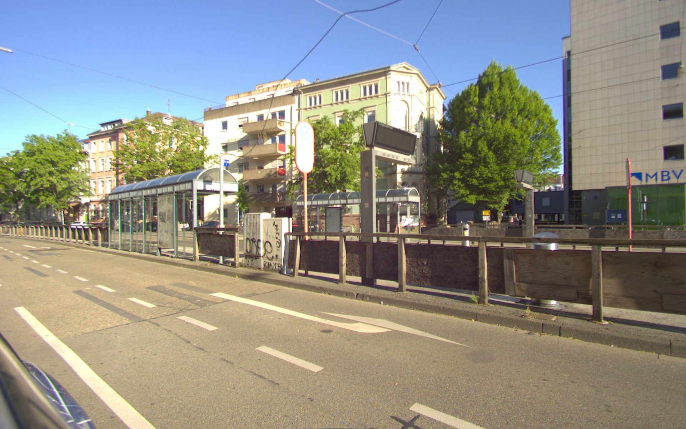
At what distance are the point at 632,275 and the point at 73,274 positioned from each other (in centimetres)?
1243

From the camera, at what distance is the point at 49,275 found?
9834 mm

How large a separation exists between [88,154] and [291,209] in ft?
128

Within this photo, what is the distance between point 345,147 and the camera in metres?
34.0

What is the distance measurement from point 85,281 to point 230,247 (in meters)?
3.49

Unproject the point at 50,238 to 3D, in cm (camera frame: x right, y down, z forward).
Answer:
(-2036, 172, 2526)

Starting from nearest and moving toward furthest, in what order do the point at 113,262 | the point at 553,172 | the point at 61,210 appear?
the point at 113,262 → the point at 553,172 → the point at 61,210

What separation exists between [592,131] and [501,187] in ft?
36.5

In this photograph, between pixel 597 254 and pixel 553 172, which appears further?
pixel 553 172

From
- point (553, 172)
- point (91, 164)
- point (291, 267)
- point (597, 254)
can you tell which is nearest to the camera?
point (597, 254)

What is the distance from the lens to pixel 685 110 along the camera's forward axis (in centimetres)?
2869

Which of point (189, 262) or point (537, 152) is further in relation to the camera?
point (537, 152)

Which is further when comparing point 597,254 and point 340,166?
point 340,166

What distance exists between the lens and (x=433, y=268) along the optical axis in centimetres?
602

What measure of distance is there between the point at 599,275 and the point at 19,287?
11115 mm

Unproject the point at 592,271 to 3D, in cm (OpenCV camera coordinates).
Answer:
(325, 72, 455)

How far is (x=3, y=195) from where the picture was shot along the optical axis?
62896 mm

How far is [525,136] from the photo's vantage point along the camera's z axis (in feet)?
93.3

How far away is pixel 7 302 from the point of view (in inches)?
259

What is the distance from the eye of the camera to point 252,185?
43625 mm

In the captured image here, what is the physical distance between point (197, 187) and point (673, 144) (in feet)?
121

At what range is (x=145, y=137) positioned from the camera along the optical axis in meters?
42.2

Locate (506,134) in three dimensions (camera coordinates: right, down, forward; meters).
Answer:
(13.07, -5.94, 27.69)
